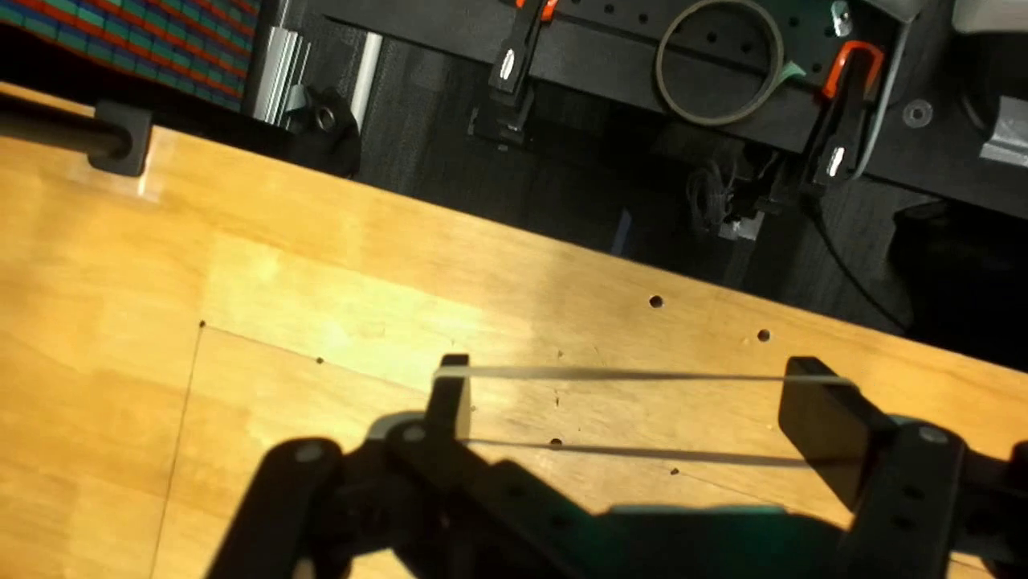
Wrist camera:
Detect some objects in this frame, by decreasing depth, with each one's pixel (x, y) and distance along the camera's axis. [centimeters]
white rod: [367, 69]; 145.1 cm
black and orange clamp: [528, 25]; 42.5 cm
black clamp: [509, 73]; 41.9 cm
roll of tape: [773, 32]; 41.6 cm
black and orange clamp: [834, 149]; 39.6 cm

